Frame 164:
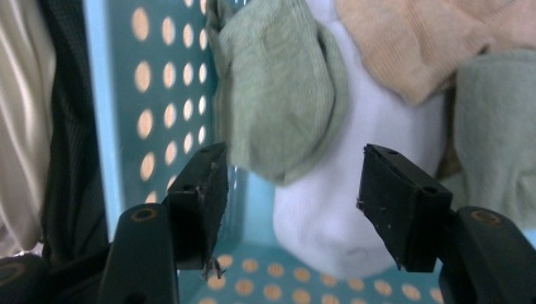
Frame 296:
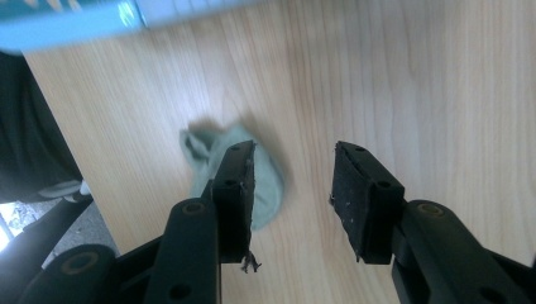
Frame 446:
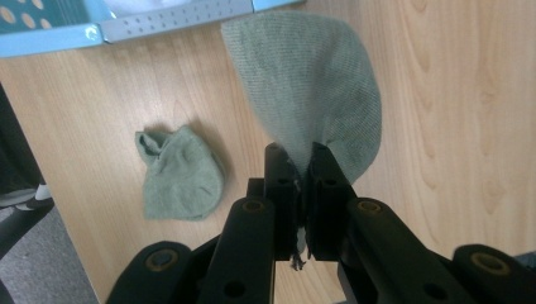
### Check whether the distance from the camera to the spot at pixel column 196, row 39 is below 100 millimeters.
no

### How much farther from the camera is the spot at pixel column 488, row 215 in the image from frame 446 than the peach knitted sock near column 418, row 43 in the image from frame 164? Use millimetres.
190 millimeters

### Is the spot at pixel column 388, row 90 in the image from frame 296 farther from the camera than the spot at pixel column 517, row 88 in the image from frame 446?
no

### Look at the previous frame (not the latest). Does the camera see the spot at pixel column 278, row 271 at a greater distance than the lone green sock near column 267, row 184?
yes

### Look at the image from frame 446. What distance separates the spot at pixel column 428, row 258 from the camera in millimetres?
roughly 54 millimeters

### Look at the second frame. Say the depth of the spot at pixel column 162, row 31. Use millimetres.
roughly 178 millimeters

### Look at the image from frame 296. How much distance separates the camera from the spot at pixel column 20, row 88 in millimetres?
roughly 224 millimeters

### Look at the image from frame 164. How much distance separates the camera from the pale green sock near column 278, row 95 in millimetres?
roughly 128 millimeters

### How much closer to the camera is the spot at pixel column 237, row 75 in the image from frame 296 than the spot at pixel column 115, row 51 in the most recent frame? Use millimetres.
29 millimeters

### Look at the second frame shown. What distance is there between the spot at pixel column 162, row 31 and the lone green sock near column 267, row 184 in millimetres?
roughly 127 millimeters

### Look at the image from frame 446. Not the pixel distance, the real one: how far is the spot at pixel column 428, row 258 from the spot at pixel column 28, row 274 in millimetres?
roughly 1216 millimeters

